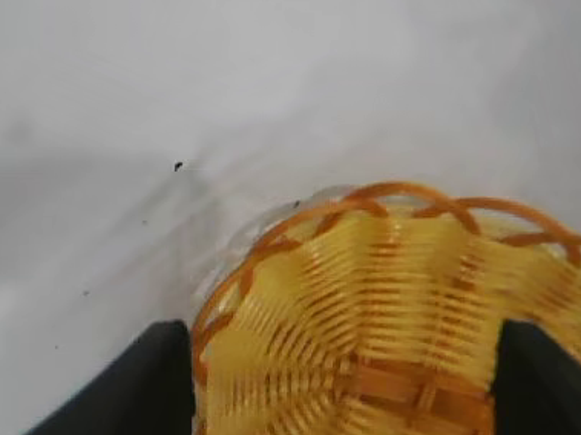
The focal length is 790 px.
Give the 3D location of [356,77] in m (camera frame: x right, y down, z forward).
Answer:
(0.020, -0.043, 0.242)

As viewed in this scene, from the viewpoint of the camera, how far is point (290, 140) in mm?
241

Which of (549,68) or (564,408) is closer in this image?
(564,408)

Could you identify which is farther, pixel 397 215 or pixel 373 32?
pixel 373 32

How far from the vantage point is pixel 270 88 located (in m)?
0.24

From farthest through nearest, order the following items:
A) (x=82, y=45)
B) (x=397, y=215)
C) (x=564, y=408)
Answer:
1. (x=82, y=45)
2. (x=397, y=215)
3. (x=564, y=408)

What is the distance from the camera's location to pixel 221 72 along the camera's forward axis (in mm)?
239

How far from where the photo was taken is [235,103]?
0.24 metres

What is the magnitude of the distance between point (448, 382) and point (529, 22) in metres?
0.12

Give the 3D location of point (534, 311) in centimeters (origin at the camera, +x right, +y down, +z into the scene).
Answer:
(7.2, 2.8, 22.8)

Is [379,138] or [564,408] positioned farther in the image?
[379,138]

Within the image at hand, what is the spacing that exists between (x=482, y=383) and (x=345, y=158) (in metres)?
0.08

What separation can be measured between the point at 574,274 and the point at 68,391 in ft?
0.49

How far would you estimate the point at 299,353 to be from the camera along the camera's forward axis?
22.7 cm

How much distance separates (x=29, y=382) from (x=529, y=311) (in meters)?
0.15

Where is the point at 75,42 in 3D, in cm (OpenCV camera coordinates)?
(-6.3, -5.2, 23.7)

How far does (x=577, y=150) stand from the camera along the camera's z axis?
24.5 centimetres

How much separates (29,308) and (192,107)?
0.07m

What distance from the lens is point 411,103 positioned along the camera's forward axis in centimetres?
24.3

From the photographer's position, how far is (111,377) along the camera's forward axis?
10.1 cm

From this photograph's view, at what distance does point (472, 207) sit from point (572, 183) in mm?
34

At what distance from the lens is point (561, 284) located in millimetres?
221

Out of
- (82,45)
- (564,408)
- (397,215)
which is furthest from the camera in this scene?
(82,45)
